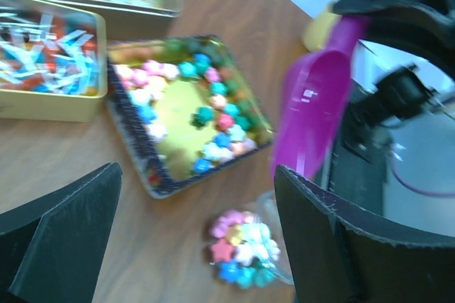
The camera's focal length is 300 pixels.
(1) how far is the gummy tin at pixel column 139, row 11 off the gripper centerline, left or right?
Solution: Best guess: 0.082 metres left.
(2) How far is the wrapped-candy tin at pixel column 31, row 108 from the end effector fingertips?
Solution: Close to 0.212 metres.
(3) how far to the multicolour tin at pixel column 138, row 158 from the fingertips
Solution: My estimate: 0.186 metres.
(4) What's the forward offset of the gummy tin at pixel column 139, row 11 from the fingertips along the tool axis?
Solution: 0.270 metres in the pointing direction.
